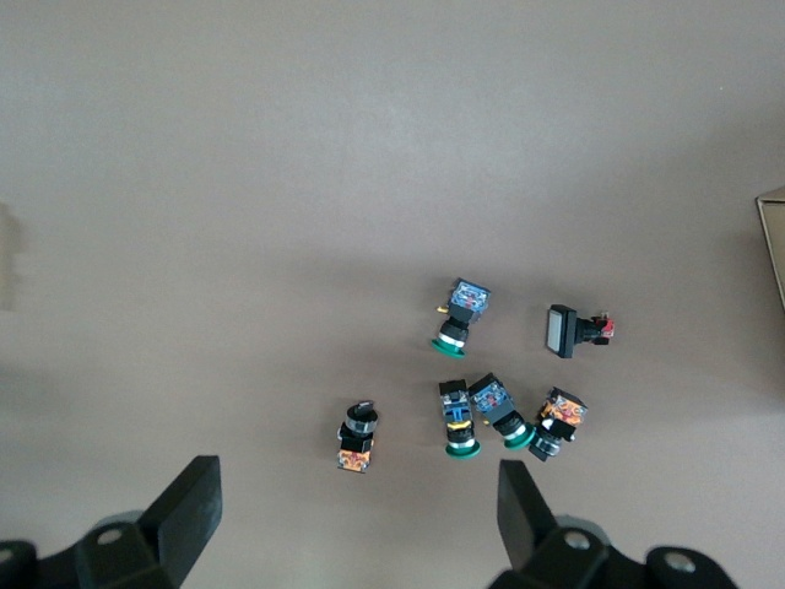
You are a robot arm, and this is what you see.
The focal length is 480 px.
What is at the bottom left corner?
It is a black gripper finger with round fasteners.
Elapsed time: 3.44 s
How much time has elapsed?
3.44 s
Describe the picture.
Several small, multicolored parts lie scattered on a plain grey surface, seen from above by a camera on a gripper.
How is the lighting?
The lighting is soft and somewhat dim, with faint shadows.
Tell me the sideways distance I'd have to cover to line up with the point at <456, 412>. (in centimeters)
right by 7.9 cm
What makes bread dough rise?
Usually yeast
